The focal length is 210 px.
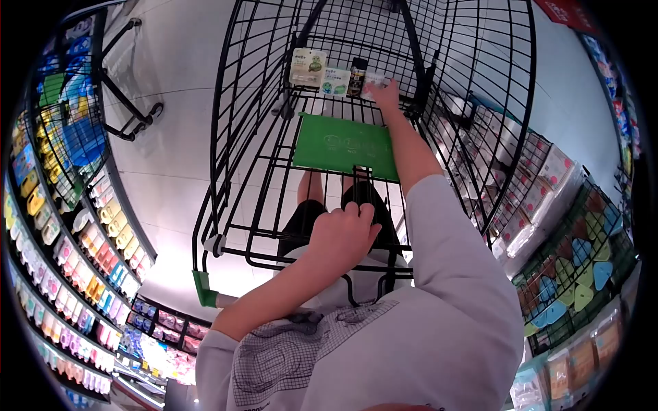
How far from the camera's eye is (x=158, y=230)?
5.384ft

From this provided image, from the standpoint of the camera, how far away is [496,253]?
44.4cm

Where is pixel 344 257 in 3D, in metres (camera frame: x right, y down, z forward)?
(0.020, 0.061, 0.251)

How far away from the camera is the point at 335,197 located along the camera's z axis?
713 millimetres

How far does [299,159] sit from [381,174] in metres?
0.15

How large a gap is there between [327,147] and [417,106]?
15.63 inches

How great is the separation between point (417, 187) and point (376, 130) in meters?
0.21

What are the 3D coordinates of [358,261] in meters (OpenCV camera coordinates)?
(0.040, 0.072, 0.271)

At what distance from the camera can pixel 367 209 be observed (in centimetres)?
29.2

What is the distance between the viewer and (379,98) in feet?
1.46

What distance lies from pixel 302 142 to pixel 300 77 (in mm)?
265

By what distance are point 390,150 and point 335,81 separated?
0.772 feet

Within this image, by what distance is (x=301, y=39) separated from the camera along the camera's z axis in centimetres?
46.2

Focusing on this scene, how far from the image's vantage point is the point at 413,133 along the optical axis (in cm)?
35.7

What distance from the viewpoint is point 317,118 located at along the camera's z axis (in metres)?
0.44

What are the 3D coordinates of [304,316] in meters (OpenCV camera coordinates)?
(-0.033, 0.150, 0.260)

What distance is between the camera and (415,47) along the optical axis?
1.625 feet
